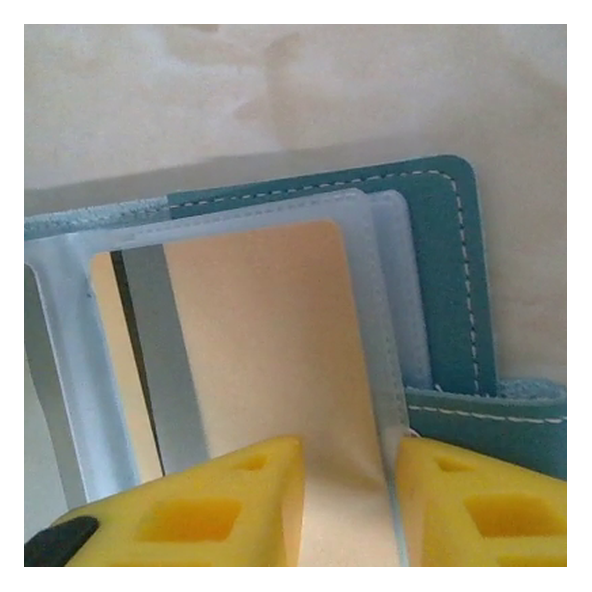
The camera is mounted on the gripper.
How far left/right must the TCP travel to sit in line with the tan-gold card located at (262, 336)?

Left 0.018 meters.

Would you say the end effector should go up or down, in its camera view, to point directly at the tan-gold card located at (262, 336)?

Up.

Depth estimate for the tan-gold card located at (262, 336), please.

0.096 meters.

